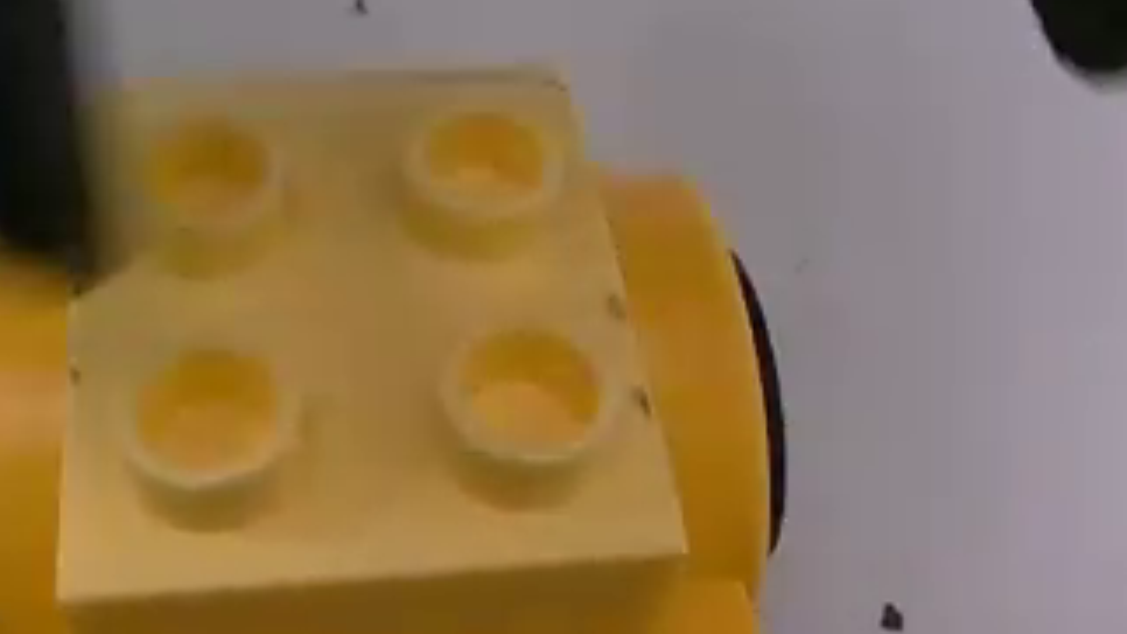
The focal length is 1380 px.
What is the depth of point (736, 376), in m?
0.089
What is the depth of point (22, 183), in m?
0.060
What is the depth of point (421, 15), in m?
0.162
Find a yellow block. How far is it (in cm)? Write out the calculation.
Pixel: (369, 485)
Endpoints: (68, 427), (643, 366)
Size in pixels = sqrt((643 - 68)^2 + (427 - 366)^2) = 578 px
Real size ≈ 3.2 cm
Distance from the camera = focal length * real size / size in pixels = 1380 * 3.2 / 578 = 7.6 cm
